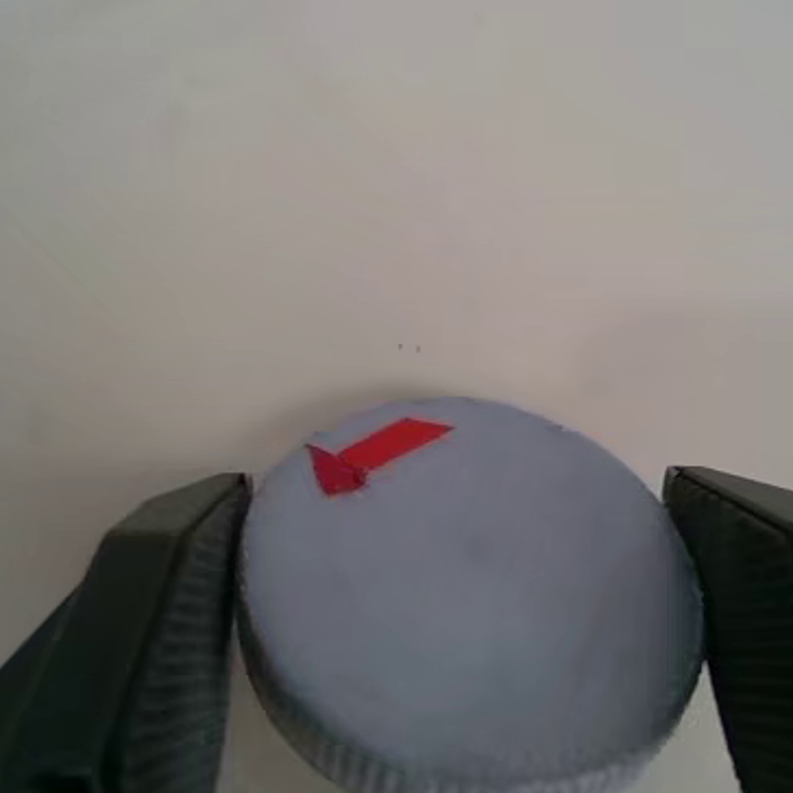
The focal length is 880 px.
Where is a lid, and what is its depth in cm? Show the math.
Location: (467, 608)
Opposite edges: (240, 613), (702, 613)
Span in pixels = 702 - 240 = 462 px
Real span: about 4.5 cm
Distance from the camera = focal length * real span / span in pixels = 880 * 4.5 / 462 = 8.6 cm
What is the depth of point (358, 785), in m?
0.076
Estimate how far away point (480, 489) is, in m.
0.095
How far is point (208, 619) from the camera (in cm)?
7.9
